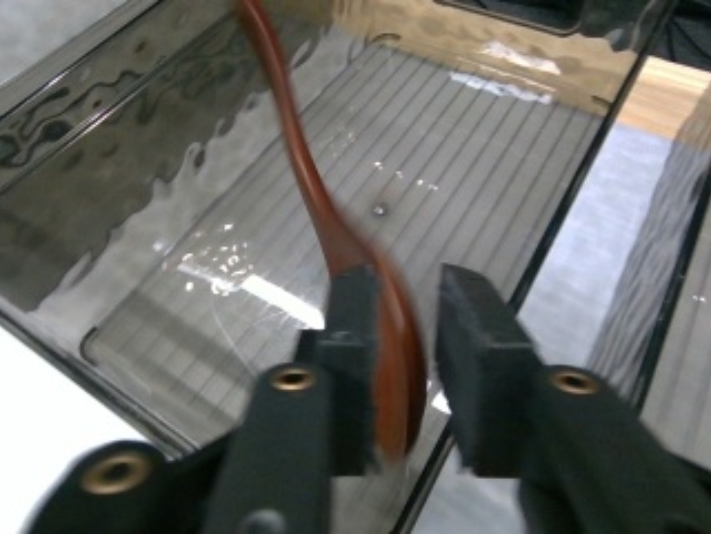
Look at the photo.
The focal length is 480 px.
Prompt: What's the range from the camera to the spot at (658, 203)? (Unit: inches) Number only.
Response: 7.8

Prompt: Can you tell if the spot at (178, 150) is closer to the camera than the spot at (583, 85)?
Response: Yes.

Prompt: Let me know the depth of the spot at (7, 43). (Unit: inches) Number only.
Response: 11.6

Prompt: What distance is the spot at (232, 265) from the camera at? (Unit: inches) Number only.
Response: 8.6

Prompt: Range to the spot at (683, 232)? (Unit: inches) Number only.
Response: 5.2

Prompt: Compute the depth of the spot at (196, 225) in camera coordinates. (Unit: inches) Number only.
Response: 9.2

